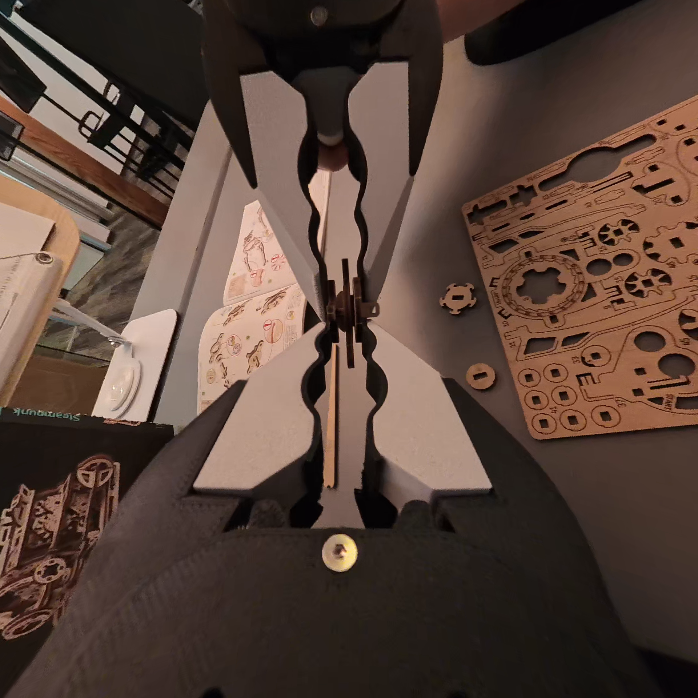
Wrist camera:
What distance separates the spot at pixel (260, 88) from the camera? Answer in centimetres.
It's roughly 11.6 cm from the lens.
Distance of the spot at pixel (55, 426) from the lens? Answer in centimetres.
The depth is 23.4 cm.
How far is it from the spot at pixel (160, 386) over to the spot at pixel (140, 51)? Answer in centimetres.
Just about 87.3 cm.
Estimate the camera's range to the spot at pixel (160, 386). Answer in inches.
14.5 in.
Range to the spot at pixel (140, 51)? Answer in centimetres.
Close to 70.3 cm.
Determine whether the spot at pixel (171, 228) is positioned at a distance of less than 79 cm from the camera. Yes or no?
yes
